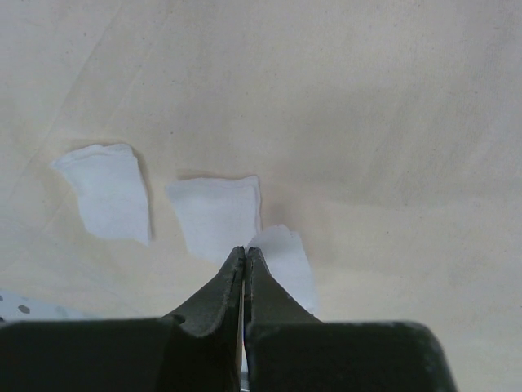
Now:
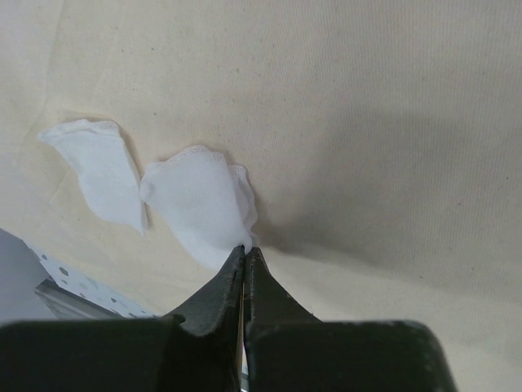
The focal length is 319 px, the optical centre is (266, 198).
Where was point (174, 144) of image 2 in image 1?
[186, 157]
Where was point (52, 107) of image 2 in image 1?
[59, 137]
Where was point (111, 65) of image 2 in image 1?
[131, 96]
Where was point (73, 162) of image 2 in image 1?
[78, 186]
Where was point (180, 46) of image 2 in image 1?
[199, 78]
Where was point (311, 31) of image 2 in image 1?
[303, 64]
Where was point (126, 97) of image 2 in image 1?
[143, 121]
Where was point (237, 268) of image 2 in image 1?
on the gripper
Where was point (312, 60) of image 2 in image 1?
[304, 83]
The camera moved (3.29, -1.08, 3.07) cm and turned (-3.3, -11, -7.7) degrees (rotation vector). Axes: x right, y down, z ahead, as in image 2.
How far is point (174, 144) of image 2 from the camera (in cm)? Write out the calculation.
In image 1: (186, 157)
Lens distortion: small
With the camera's turn undone = (186, 157) rotated by (3.3, 11, 7.7) degrees = (255, 133)
Disparity in x = 255 - 174 = 81 px
Pixels from centre = 255 - 266 = -11 px
Depth = (focal length · move right - pixels from centre · move ahead) / disparity = (319 · 3.29 - (-11) · 3.07) / 81 = (1049.51 - (-33.77)) / 81 = 1083.28 / 81 = 13.4 cm
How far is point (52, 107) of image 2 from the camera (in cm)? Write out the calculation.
In image 1: (59, 137)
Lens distortion: small
With the camera's turn undone = (59, 137) rotated by (3.3, 11, 7.7) degrees = (145, 103)
Disparity in x = 145 - 52 = 93 px
Pixels from centre = 145 - 266 = -121 px
Depth = (focal length · move right - pixels from centre · move ahead) / disparity = (319 · 3.29 - (-121) · 3.07) / 93 = (1049.51 - (-371.47)) / 93 = 1420.98 / 93 = 15.3 cm
